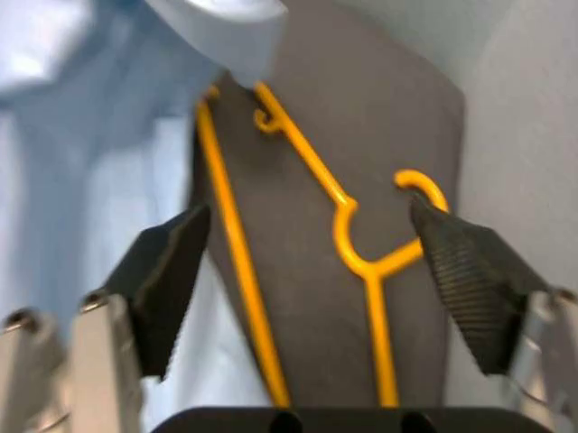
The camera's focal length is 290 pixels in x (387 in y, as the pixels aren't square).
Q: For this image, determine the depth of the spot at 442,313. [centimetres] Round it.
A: 27
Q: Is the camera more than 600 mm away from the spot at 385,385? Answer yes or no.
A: No.
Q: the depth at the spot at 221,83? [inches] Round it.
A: 12
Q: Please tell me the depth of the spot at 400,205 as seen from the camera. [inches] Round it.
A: 12
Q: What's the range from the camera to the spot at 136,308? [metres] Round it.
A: 0.08
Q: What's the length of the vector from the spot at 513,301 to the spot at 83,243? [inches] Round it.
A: 10
